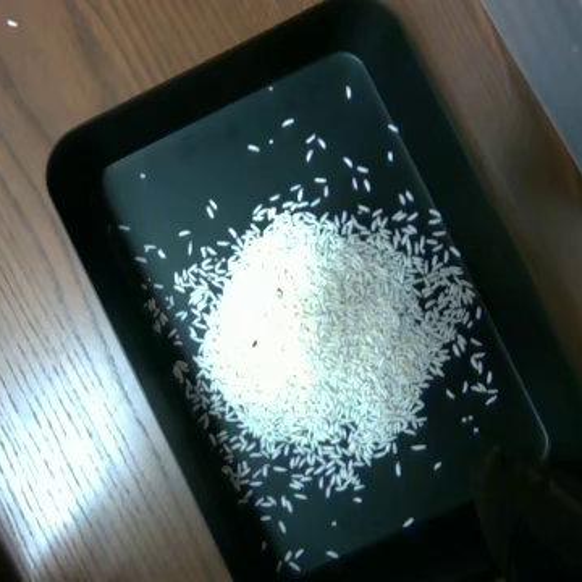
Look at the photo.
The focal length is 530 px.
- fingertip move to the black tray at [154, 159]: 1.5 inches to the left, 0.4 inches up and 8.6 inches forward.
